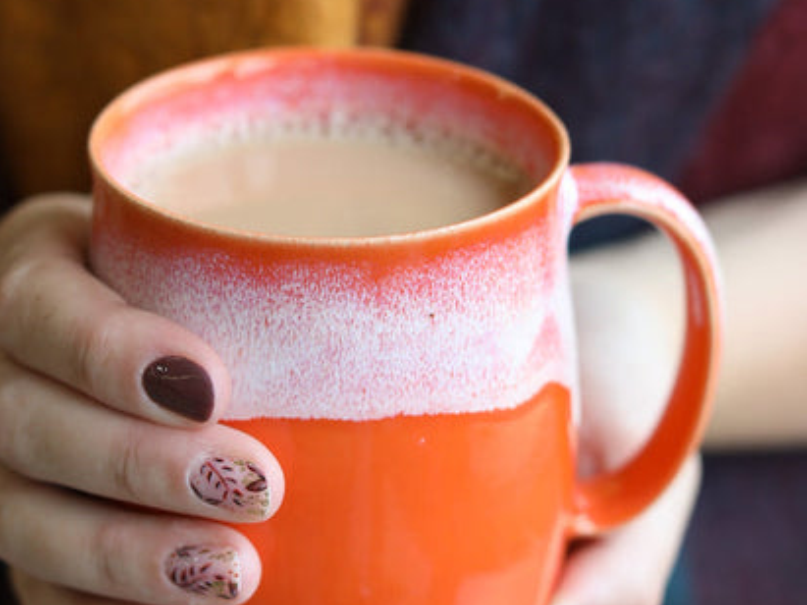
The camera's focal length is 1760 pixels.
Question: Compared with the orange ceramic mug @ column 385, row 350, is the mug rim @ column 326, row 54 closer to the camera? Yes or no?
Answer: no

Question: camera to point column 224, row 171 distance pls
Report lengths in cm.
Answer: Depth: 32.5 cm.

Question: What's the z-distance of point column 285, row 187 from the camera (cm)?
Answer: I'd estimate 32.0 cm.

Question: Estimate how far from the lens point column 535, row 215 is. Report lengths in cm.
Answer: 27.6 cm.

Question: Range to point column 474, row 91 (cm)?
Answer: Looks like 32.1 cm.

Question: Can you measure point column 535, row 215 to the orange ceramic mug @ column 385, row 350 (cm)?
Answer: Approximately 3.2 cm.

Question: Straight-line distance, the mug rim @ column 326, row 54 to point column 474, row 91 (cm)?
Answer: Somewhere around 2.8 cm.

